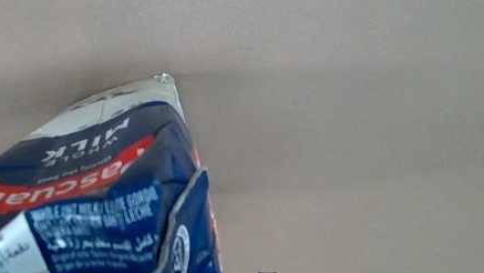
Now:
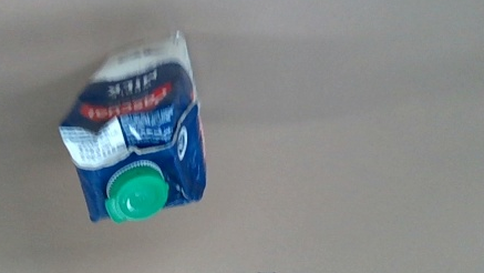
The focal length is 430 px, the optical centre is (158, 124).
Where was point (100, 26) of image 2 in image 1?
[49, 66]
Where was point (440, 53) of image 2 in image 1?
out of view
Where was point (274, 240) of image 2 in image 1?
out of view
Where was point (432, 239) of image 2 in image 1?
out of view
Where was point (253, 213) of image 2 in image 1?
out of view
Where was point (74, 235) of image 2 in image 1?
out of view
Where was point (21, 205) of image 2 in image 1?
out of view
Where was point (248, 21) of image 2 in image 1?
[261, 54]
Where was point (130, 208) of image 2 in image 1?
out of view
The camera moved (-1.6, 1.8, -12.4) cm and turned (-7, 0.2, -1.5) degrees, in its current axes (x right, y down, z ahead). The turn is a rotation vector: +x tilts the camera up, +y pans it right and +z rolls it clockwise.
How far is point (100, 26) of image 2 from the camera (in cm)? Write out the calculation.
In image 1: (49, 66)
Lens distortion: small
Corrected for the turn = (49, 66) rotated by (7, -0.2, 1.5) degrees = (47, 8)
Disparity in x = 47 - 100 = -53 px
Pixels from centre = 47 - 158 = -111 px
Depth = (focal length × move right - pixels from centre × move ahead) / disparity = (430 × (-1.6) - (-111) × (-12.4)) / (-53) = (-688 - 1376.4) / (-53) = -2064.4 / (-53) = 39.0 cm
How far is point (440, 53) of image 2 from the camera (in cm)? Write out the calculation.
In image 1: out of view, so can't triangulate
Depth by eye ≈ 40.1 cm
